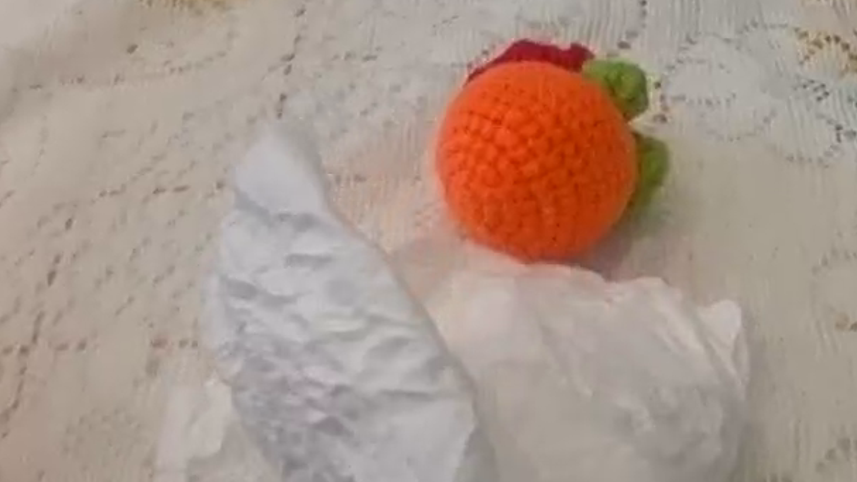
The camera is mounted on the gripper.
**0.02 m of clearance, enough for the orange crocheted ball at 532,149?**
No.

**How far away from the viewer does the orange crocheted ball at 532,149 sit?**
It's 8.1 in away.

